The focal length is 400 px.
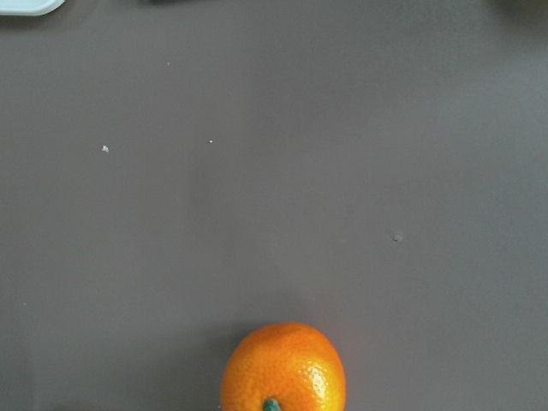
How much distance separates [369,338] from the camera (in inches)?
9.89

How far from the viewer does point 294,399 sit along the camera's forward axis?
204 millimetres

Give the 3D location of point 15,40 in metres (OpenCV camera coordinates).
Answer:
(-0.215, -0.136, 0.326)

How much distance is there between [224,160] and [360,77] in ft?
0.355

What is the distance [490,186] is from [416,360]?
0.117m

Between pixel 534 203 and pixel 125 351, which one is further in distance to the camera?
pixel 125 351

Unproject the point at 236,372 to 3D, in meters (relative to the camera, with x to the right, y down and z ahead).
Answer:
(-0.021, 0.092, 0.216)

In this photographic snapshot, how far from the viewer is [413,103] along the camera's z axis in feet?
0.836

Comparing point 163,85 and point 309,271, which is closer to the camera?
point 309,271

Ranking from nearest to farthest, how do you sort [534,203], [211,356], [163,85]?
[534,203], [211,356], [163,85]

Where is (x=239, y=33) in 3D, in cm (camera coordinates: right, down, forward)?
(-2.6, -12.2, 28.4)

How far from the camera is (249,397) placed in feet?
0.683

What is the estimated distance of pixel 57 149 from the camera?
1.020 feet

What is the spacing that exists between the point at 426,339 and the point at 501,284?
0.182ft

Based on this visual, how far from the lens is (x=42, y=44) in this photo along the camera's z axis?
1.051ft

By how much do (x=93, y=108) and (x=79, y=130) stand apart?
21mm

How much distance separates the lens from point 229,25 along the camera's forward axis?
0.938 feet

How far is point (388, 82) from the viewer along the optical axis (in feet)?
0.849

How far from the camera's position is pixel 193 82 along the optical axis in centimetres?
28.9

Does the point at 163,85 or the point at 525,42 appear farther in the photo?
the point at 163,85

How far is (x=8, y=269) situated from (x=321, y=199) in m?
0.254

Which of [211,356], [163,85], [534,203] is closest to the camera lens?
[534,203]

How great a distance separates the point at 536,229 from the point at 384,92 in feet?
0.407
